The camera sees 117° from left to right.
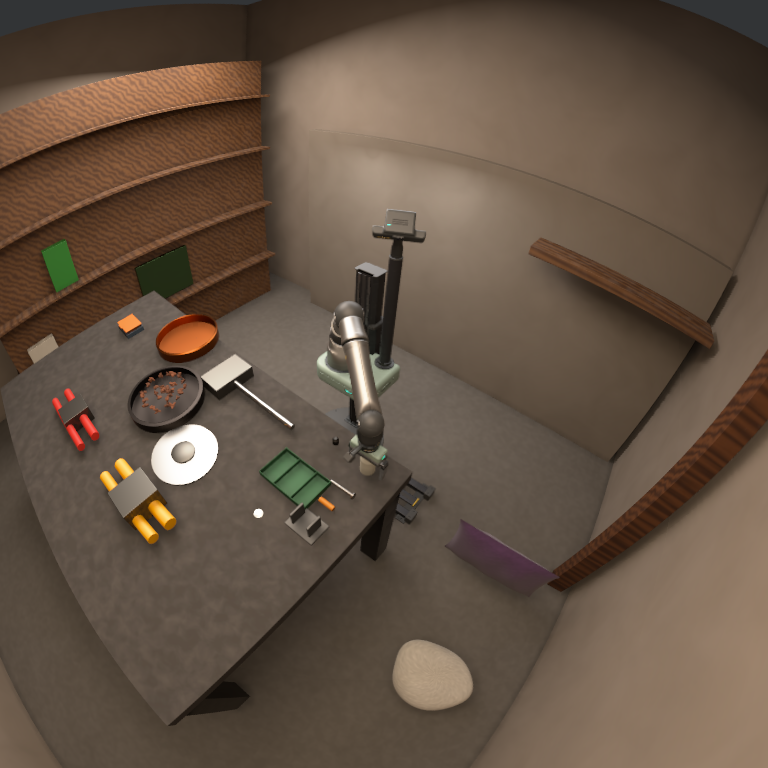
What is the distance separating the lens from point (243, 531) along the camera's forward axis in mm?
1109

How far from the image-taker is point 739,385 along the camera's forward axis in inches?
39.24

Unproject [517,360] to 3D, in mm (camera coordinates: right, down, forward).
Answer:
(906, -159, 2449)

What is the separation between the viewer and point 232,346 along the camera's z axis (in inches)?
115.57

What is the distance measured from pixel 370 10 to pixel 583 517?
3627mm

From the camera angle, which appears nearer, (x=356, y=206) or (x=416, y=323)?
(x=356, y=206)

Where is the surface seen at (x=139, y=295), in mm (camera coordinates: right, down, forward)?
(-1850, -670, 2387)

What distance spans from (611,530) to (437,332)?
183.5 cm

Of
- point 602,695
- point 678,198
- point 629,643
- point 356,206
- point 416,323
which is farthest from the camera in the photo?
point 416,323

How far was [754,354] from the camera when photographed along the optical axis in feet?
3.085

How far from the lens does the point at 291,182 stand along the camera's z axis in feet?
9.697

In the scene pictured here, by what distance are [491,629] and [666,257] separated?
82.75 inches

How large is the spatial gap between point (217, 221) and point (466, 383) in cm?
231.5

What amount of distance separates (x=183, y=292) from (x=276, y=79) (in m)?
1.988

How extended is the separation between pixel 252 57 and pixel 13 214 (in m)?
2.399

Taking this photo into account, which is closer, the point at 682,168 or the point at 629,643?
the point at 629,643

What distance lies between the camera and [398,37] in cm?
169.3

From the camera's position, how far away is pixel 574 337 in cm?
209.1

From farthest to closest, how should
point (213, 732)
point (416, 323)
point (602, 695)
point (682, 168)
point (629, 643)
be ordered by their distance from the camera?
point (416, 323)
point (682, 168)
point (213, 732)
point (629, 643)
point (602, 695)

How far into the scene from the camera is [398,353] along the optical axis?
9.950 feet

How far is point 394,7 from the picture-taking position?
155.3 centimetres

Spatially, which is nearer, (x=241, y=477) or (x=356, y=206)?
(x=241, y=477)

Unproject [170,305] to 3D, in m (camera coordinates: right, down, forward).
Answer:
(-1.279, -0.470, 1.979)
